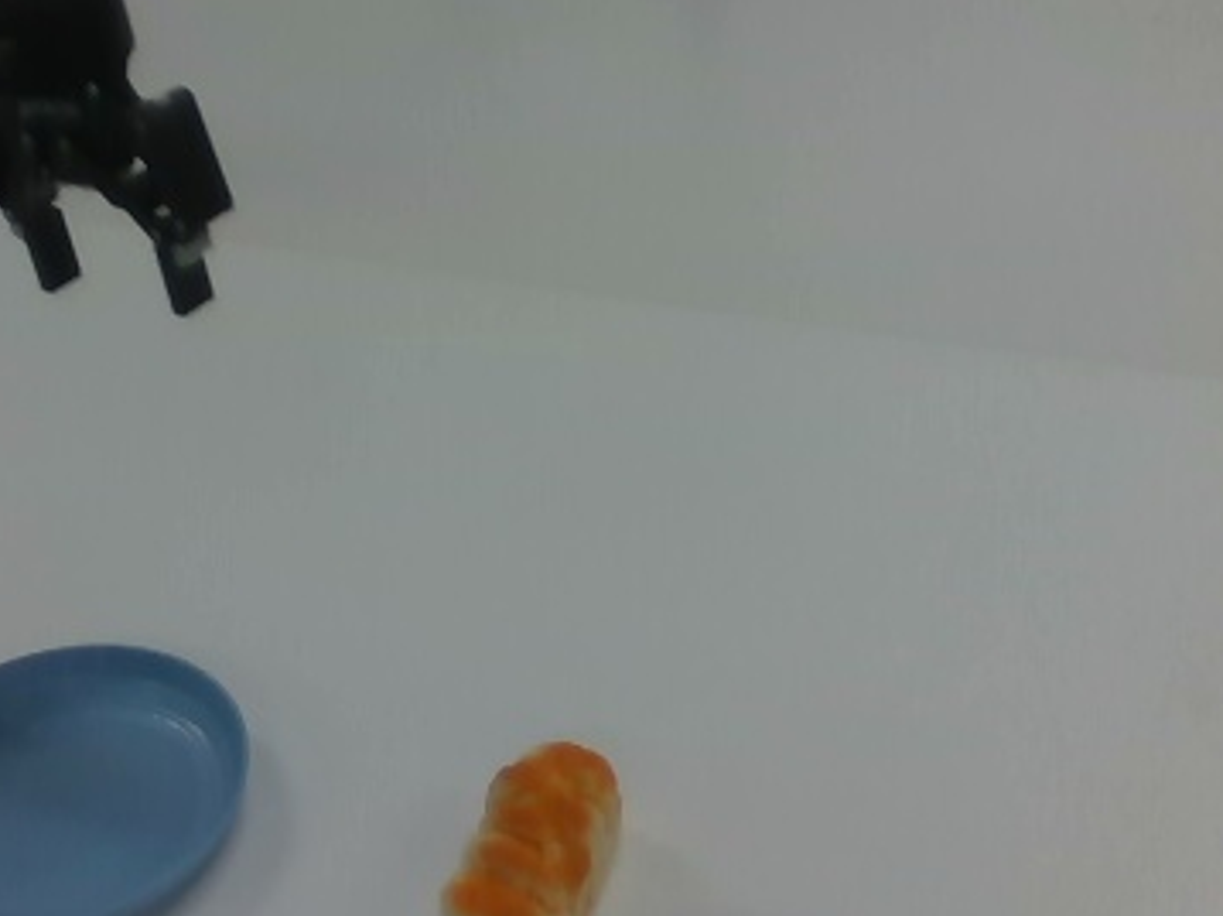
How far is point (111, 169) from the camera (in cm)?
91.3
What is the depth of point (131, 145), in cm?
91.8
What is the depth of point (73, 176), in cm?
92.9
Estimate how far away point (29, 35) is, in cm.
87.1
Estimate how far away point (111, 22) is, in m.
0.891
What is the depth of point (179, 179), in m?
0.886
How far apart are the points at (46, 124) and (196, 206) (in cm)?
8.3
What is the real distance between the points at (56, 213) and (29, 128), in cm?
7.0
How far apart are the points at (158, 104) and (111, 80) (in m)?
0.028
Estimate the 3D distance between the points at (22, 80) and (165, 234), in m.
0.090
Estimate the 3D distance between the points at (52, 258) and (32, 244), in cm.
1.4
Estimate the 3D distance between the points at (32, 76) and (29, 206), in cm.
10.2
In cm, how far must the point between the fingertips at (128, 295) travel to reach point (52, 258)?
4.6
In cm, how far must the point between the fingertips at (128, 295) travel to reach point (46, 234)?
5.2
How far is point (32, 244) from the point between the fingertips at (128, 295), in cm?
5.3
